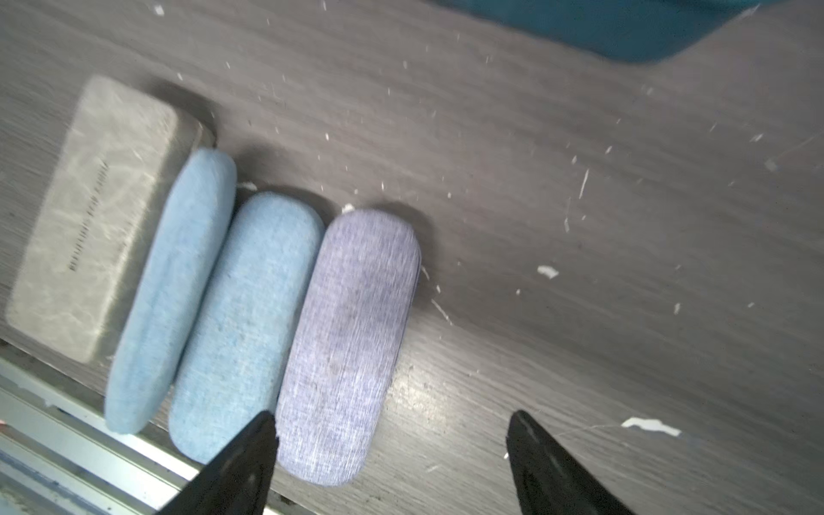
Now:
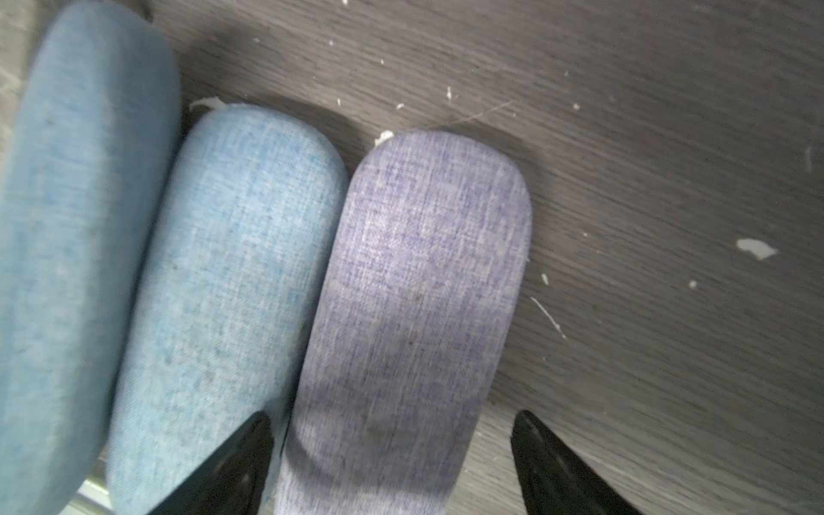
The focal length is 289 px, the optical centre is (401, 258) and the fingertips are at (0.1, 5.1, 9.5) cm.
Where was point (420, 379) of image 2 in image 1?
[359, 338]
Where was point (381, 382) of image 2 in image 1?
[338, 338]
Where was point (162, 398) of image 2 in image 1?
[214, 351]
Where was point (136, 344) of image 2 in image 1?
[202, 320]
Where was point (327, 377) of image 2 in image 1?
[308, 336]
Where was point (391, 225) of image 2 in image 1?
[344, 255]
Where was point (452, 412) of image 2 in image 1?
[377, 357]
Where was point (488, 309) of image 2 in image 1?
[395, 300]
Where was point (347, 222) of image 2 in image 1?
[322, 253]
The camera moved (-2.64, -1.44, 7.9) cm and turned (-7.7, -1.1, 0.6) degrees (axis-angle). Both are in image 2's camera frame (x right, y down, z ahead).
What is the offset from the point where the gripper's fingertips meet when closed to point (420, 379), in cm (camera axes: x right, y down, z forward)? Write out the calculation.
Same point in image 1: (359, 338)
Lens distortion: small
Corrected for the turn = (359, 338) rotated by (7.7, 1.1, -0.6) degrees = (366, 298)
Parallax in y = 298 - 379 = -81 px
Pixels from centre = 298 - 258 = 40 px
Depth = (focal length · move down - pixels from centre · move ahead) / parallax = (289 · (-1.44) - 40 · 7.9) / (-81) = (-416.16 - 316) / (-81) = -732.16 / (-81) = 9.0 cm
Right of the camera ≈ 0.6 cm
Down from the camera ≈ 3.5 cm
From the fingertips = (right, down, depth) - fingertips = (0.6, 3.5, 9.0) - (0.1, 5.1, 9.5) = (0.5, -1.6, -0.5) cm
Between the fingers? maybe
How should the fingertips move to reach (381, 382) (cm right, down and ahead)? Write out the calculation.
Same point in image 1: (338, 338)
Lens distortion: small
Corrected for the turn = (338, 338) rotated by (7.7, 1.1, -0.6) degrees = (346, 298)
Parallax in y = 298 - 382 = -84 px
Pixels from centre = 298 - 258 = 40 px
Depth = (focal length · move down - pixels from centre · move ahead) / parallax = (289 · (-1.44) - 40 · 7.9) / (-84) = (-416.16 - 316) / (-84) = -732.16 / (-84) = 8.7 cm
Right of the camera ≈ -0.6 cm
Down from the camera ≈ 3.5 cm
From the fingertips = (right, down, depth) - fingertips = (-0.6, 3.5, 8.7) - (0.1, 5.1, 9.5) = (-0.7, -1.6, -0.8) cm
Between the fingers? maybe
